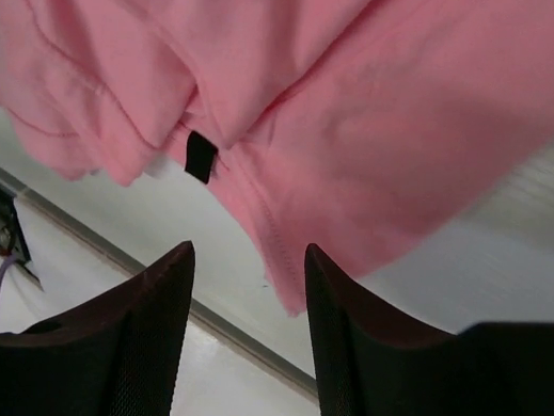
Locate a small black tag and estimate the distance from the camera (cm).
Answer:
(200, 155), 19.6 cm

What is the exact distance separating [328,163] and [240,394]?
8.28 inches

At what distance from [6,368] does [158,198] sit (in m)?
0.202

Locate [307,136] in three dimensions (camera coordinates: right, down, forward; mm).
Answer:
(12, -27, 158)

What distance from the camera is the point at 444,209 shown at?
15.2 cm

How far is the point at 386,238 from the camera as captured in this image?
0.554ft

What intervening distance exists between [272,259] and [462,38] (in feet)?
0.383

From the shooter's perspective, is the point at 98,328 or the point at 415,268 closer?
the point at 98,328

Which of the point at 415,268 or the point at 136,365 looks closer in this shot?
the point at 136,365

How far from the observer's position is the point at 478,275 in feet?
0.533

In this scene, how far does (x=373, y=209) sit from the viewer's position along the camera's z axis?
6.52 inches

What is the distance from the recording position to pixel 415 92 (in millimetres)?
138

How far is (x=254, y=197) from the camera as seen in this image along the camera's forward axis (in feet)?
0.600

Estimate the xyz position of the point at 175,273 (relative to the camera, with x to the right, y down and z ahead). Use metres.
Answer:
(-0.029, 0.019, 0.120)

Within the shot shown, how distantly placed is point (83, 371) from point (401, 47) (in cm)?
12.4

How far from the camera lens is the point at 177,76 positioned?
168 mm

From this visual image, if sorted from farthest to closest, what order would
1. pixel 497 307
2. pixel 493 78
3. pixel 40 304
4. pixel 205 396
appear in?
pixel 40 304 → pixel 205 396 → pixel 497 307 → pixel 493 78

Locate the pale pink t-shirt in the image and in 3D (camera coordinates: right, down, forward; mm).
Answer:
(341, 52), at (21, -52, 140)

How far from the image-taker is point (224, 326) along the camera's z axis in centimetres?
27.4
